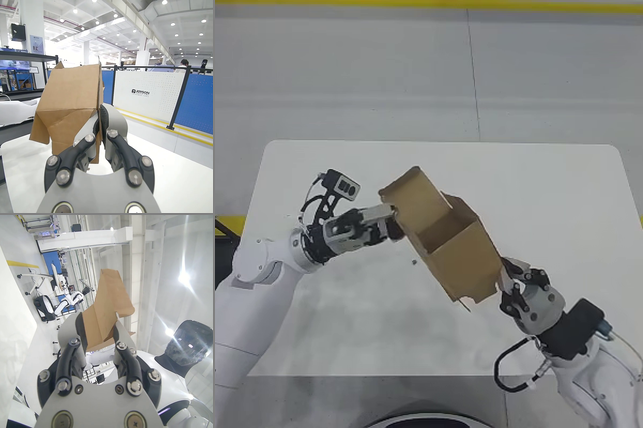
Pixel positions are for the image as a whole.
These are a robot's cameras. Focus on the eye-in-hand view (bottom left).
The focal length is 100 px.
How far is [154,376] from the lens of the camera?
0.234 feet

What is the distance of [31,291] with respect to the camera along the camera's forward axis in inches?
85.40

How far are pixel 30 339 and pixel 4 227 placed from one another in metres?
3.16

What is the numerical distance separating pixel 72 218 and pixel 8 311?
6.76 metres

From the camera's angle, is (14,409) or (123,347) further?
(14,409)

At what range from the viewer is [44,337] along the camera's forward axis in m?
2.46

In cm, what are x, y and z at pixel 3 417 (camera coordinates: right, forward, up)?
(-27.0, 20.0, -25.5)

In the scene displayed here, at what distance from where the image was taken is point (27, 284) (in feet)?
7.61

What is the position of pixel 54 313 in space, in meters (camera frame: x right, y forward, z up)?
(-1.605, 2.872, 0.255)

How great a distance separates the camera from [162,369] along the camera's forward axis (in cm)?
39.9

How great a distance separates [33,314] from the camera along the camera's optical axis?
222.8cm

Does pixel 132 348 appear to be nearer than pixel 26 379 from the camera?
Yes

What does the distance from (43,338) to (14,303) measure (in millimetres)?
2376

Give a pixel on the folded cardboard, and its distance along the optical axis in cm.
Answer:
(107, 301), 13.1 cm

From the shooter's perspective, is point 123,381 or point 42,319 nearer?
point 123,381

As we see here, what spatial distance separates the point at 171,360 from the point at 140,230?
4.13m

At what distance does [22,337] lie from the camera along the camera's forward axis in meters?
0.42

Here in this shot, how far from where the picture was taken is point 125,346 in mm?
90
